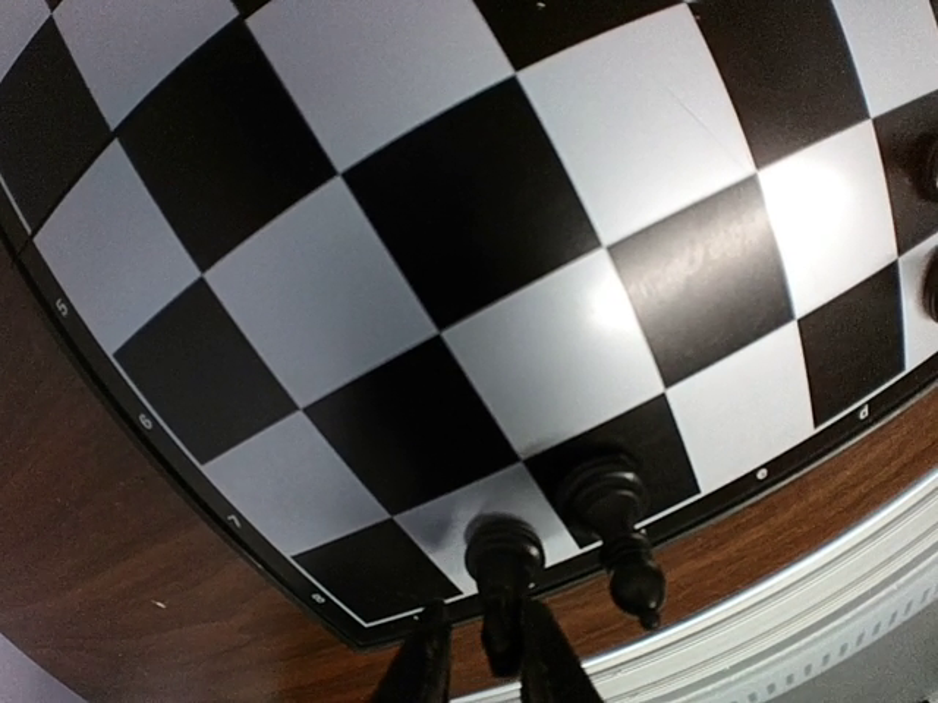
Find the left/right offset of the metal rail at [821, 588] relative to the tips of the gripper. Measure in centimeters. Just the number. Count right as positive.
13.7
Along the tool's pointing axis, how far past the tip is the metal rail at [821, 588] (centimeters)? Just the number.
4.2
